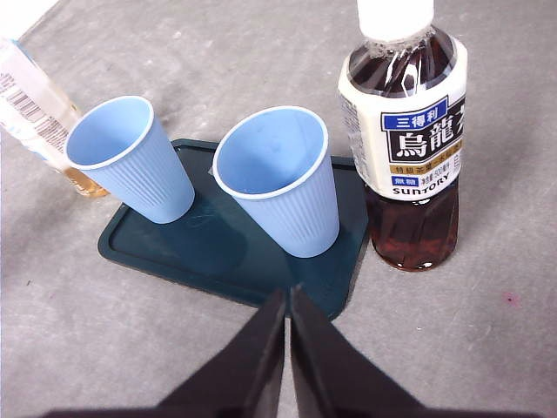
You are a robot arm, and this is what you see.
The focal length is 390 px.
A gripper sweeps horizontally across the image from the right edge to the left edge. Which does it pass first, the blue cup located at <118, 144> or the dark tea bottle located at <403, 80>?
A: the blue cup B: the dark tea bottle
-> B
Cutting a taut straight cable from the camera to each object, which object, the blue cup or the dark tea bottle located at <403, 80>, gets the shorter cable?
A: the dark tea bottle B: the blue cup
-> A
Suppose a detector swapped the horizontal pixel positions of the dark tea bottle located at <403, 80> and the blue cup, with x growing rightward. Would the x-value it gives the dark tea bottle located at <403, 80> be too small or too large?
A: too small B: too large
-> A
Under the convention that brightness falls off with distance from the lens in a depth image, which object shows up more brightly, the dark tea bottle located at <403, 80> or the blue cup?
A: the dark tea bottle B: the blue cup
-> A
